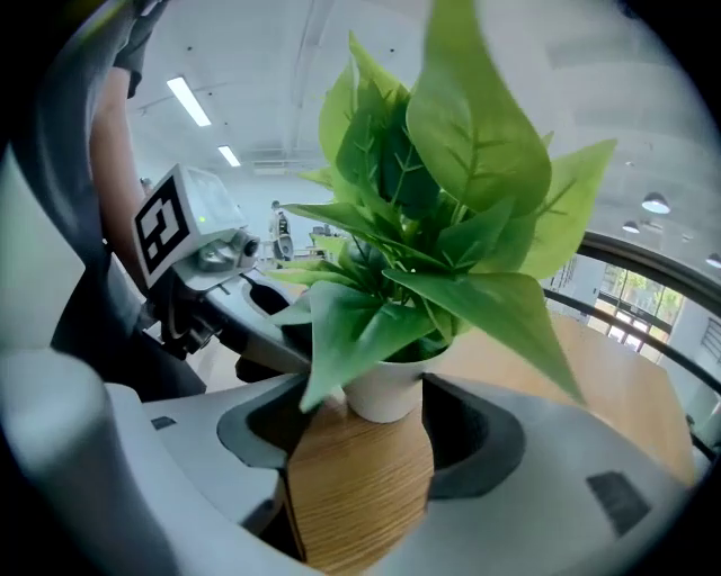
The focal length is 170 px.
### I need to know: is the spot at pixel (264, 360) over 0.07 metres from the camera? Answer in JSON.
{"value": true}

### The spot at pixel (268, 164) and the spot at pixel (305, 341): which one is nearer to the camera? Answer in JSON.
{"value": "spot at pixel (305, 341)"}

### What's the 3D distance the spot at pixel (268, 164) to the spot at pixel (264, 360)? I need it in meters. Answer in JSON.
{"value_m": 5.67}

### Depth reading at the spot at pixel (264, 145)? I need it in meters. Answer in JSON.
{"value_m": 3.07}

